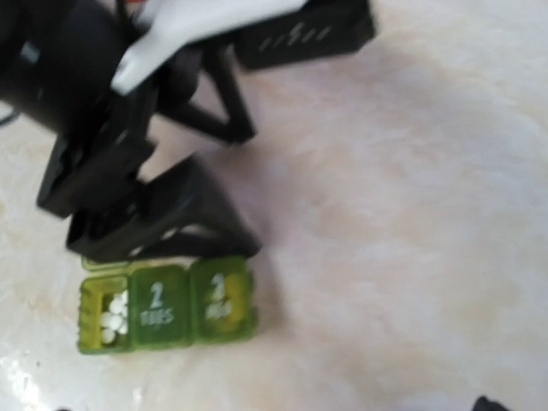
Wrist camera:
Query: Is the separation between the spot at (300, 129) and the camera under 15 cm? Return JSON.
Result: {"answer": false}
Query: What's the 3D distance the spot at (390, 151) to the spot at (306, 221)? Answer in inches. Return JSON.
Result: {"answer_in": 2.8}
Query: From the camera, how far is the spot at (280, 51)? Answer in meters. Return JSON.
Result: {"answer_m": 0.148}
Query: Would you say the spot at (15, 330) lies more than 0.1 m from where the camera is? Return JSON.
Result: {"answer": true}
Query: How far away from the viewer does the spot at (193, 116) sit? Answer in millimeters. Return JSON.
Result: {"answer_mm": 246}
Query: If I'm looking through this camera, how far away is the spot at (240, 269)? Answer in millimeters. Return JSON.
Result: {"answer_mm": 207}
